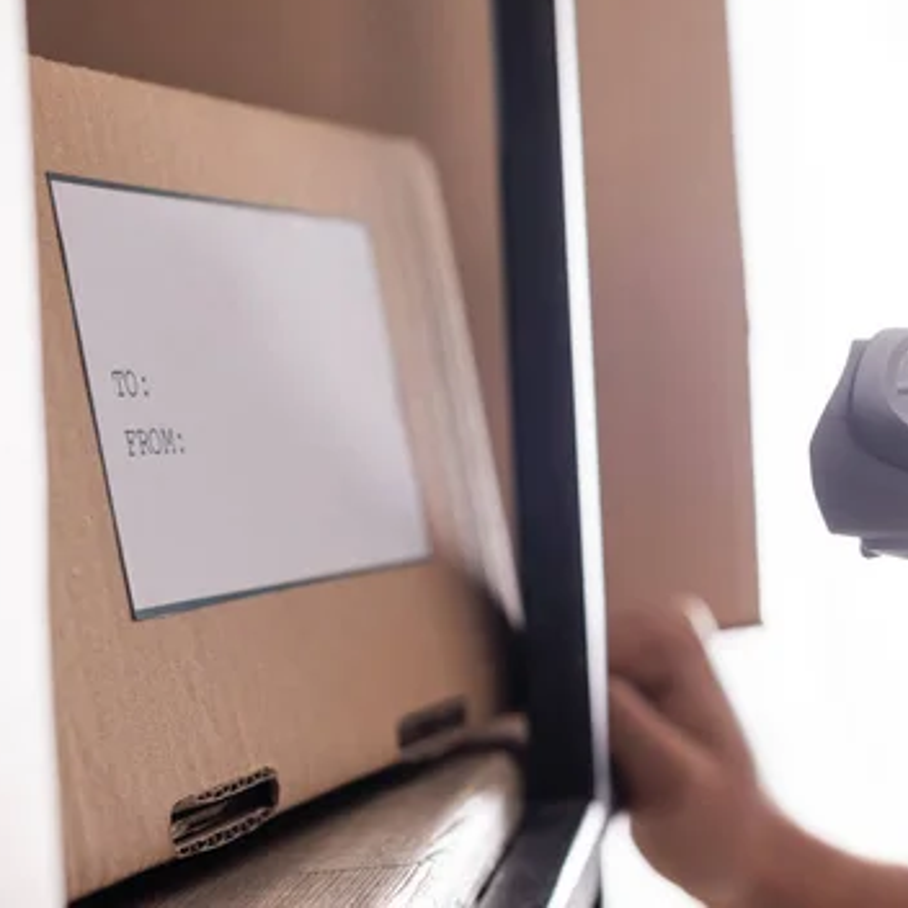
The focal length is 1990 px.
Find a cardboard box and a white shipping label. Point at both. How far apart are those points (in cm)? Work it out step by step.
Cardboard box: pixel (303, 641), depth ≈ 54.8 cm
White shipping label: pixel (236, 393), depth ≈ 54.1 cm
Difference across the image ≈ 7.0 cm
Depth difference = 54.8 − 54.1 = 0.7 cm
Distance = √(difference across the image² + depth difference²) = √(7.0² + 0.7²) = 7.0 cm
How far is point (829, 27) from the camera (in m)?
0.686
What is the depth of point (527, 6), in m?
0.636
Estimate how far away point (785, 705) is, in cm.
70.5
